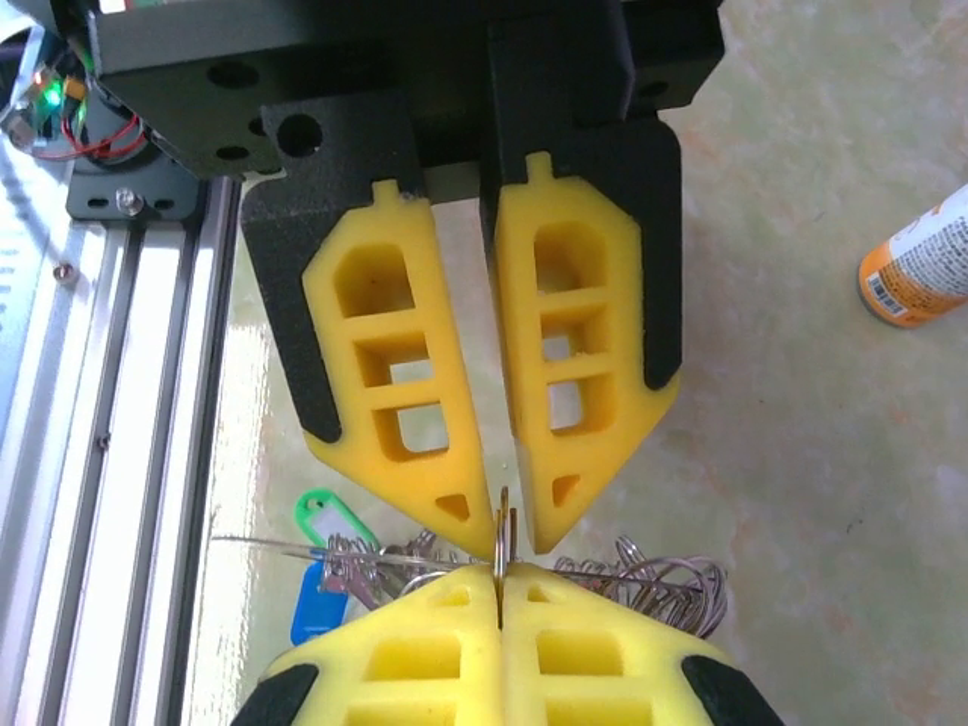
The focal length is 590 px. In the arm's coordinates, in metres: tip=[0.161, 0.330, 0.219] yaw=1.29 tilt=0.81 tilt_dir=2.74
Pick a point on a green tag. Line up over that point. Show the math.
Green tag: at (327, 511)
Going straight down, the gripper lands at: (450, 592)
Error right in the image ≈ -0.060 m
Error up in the image ≈ 0.038 m
Image right, in the arm's axes = (cos(yaw), sin(yaw)) = (cos(1.29), sin(1.29)) = (0.277, 0.961)
Image up, in the arm's axes = (-sin(yaw), cos(yaw)) = (-0.961, 0.277)
Move = error right × image right + error up × image up = -0.060 × (0.277, 0.961) + 0.038 × (-0.961, 0.277) = (-0.053, -0.047) m
New position = tip + move = (0.161, 0.330) + (-0.053, -0.047) = (0.108, 0.283) m
Length of the move = √((-0.053)² + (-0.047)²) = 0.071 m
Lined up already (within 0.02 m)? 0.071 ≥ 0.02, so no
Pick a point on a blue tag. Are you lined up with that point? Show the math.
Blue tag: at (313, 604)
Going straight down, the gripper lands at: (450, 592)
Error right in the image ≈ -0.062 m
Error up in the image ≈ -0.003 m
Image right, in the arm's axes = (cos(yaw), sin(yaw)) = (cos(1.29), sin(1.29)) = (0.277, 0.961)
Image up, in the arm's axes = (-sin(yaw), cos(yaw)) = (-0.961, 0.277)
Move = error right × image right + error up × image up = -0.062 × (0.277, 0.961) + (-0.003) × (-0.961, 0.277) = (-0.014, -0.060) m
New position = tip + move = (0.161, 0.330) + (-0.014, -0.060) = (0.147, 0.270) m
Length of the move = √((-0.014)² + (-0.060)²) = 0.062 m
Lined up (within 0.02 m)? 0.062 ≥ 0.02, so no
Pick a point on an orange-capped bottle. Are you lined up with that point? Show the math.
Orange-capped bottle: at (914, 266)
Going straight down, the gripper lands at: (450, 592)
Error right in the image ≈ 0.248 m
Error up in the image ≈ 0.158 m
Image right, in the arm's axes = (cos(yaw), sin(yaw)) = (cos(1.29), sin(1.29)) = (0.277, 0.961)
Image up, in the arm's axes = (-sin(yaw), cos(yaw)) = (-0.961, 0.277)
Move = error right × image right + error up × image up = 0.248 × (0.277, 0.961) + 0.158 × (-0.961, 0.277) = (-0.083, 0.282) m
New position = tip + move = (0.161, 0.330) + (-0.083, 0.282) = (0.078, 0.612) m
Length of the move = √((-0.083)² + 0.282²) = 0.294 m
Lined up (within 0.02 m)? 0.294 ≥ 0.02, so no
